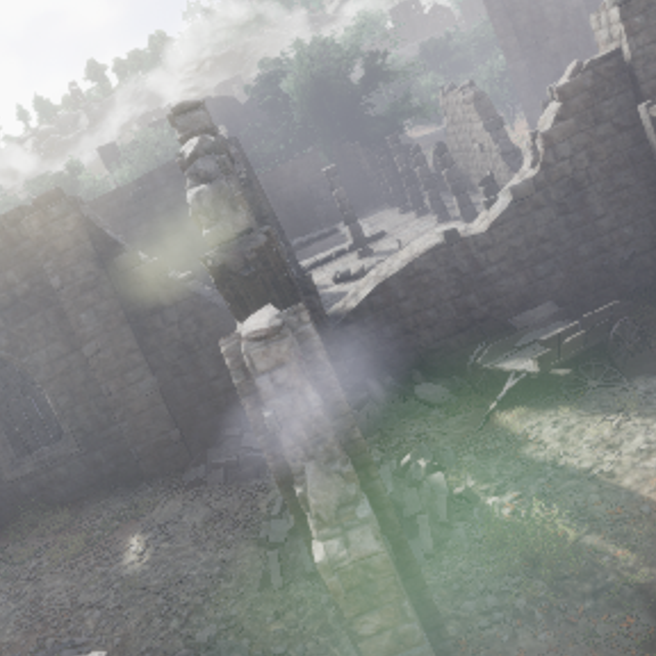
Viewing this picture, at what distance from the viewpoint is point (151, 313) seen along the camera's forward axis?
17313 mm

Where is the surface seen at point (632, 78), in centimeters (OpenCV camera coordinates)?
(676, -568, 1743)

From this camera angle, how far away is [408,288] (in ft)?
58.8

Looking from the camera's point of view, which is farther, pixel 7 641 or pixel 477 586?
pixel 7 641

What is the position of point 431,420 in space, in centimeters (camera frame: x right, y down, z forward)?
(214, 198, 1623)

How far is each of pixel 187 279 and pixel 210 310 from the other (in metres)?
0.96

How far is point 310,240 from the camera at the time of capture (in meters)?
40.8

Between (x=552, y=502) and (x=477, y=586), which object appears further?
(x=552, y=502)

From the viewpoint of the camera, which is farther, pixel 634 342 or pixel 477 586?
pixel 634 342

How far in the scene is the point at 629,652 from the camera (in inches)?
369

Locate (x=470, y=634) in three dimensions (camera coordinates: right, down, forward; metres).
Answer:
(1.83, 4.07, 10.14)

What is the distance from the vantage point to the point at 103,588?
43.9 ft

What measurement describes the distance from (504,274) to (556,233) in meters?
1.53

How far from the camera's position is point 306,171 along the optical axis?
45844 mm

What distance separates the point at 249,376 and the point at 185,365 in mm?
10244

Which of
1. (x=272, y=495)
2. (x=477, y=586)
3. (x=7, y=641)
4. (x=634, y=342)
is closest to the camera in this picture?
(x=477, y=586)

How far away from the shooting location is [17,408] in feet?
75.5

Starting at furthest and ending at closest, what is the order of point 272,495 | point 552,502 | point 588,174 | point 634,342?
1. point 588,174
2. point 634,342
3. point 272,495
4. point 552,502

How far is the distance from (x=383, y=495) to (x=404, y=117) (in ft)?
136

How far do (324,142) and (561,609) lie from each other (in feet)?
125

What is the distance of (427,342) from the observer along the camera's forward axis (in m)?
18.3

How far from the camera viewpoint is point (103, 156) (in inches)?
2310

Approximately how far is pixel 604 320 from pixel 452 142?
1986 centimetres
